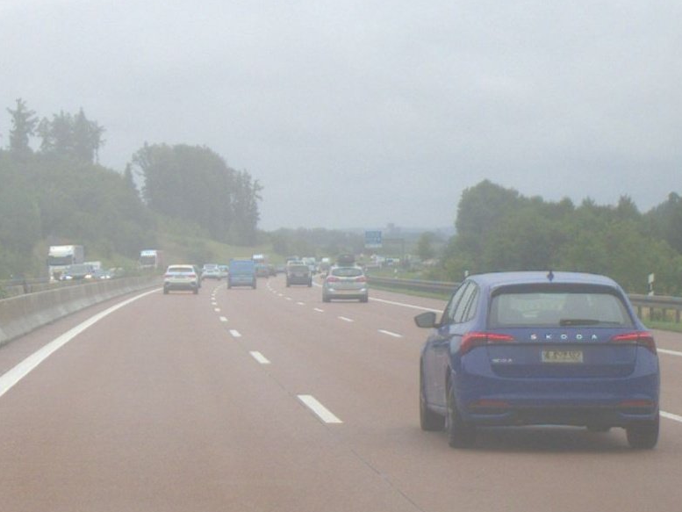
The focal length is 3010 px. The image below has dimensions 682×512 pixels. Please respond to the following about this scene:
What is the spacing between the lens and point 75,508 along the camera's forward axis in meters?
18.9

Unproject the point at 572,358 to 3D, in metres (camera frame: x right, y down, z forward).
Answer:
(1.75, 0.78, 22.92)

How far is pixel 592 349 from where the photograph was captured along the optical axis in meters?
22.9

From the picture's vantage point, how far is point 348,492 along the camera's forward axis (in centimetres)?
2021

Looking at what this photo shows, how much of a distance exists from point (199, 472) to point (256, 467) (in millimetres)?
823

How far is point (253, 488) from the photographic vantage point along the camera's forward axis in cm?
2079

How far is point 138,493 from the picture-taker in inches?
790

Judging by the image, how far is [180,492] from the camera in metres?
20.1

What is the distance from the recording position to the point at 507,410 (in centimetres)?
2301

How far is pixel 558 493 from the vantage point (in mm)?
20395

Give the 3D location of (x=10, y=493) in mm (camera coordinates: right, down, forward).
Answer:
(-2195, 1572, 19942)

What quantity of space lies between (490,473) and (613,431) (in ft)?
3.47

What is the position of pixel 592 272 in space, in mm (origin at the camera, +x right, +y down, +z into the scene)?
(1906, 125, 22966)

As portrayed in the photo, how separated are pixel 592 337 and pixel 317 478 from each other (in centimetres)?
257

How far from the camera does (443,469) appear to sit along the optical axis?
74.8 feet
